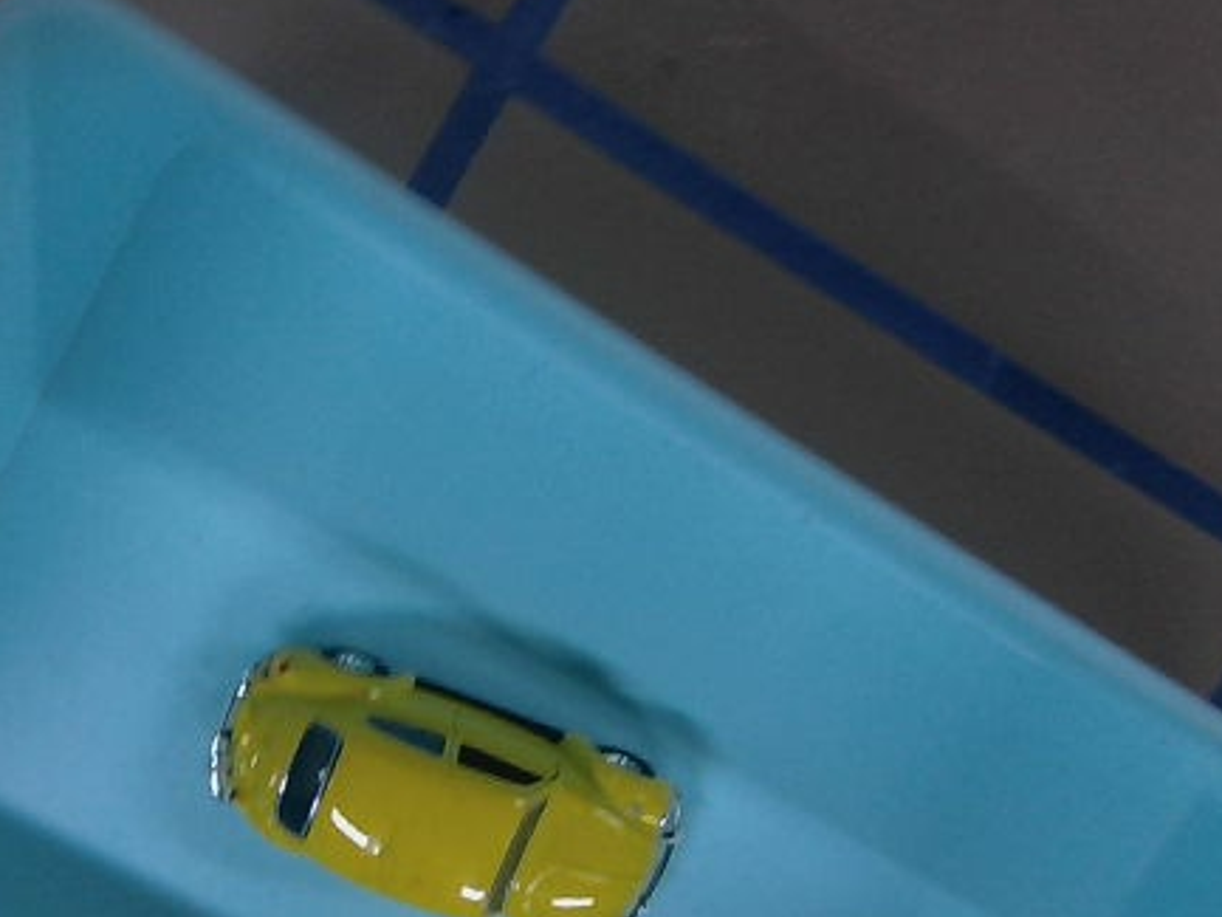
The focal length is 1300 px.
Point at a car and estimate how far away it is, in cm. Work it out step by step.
Position in the image: (472, 811)
Opposite edges: (224, 718), (657, 880)
Size in the image = sqrt((657 - 224)^2 + (880 - 718)^2) = 462 px
Real size ≈ 10.9 cm
Depth = focal length * real size / size in the image = 1300 * 10.9 / 462 = 30.7 cm
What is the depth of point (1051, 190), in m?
0.307
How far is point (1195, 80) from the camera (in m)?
0.304
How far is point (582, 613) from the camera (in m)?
0.317
